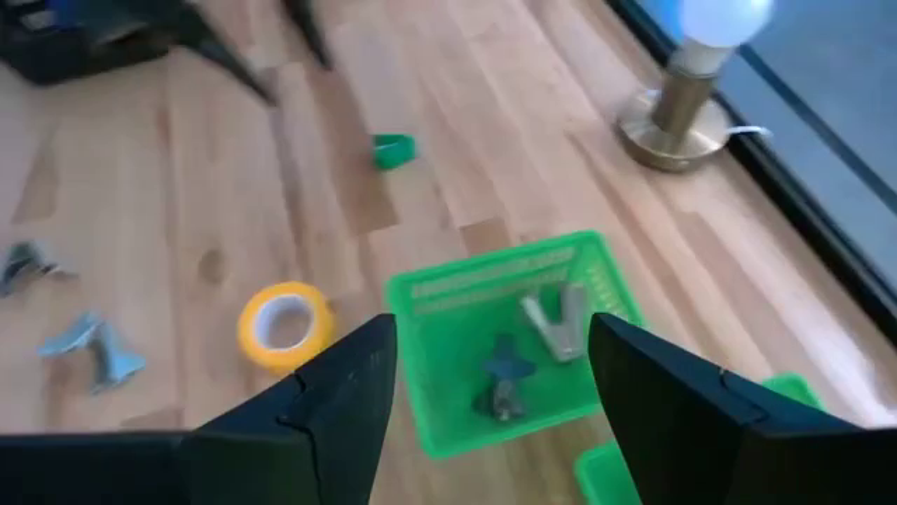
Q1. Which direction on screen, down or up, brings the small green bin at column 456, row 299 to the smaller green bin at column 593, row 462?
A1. Down

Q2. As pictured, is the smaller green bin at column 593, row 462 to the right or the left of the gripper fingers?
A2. Right

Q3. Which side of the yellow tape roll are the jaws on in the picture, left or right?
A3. Right

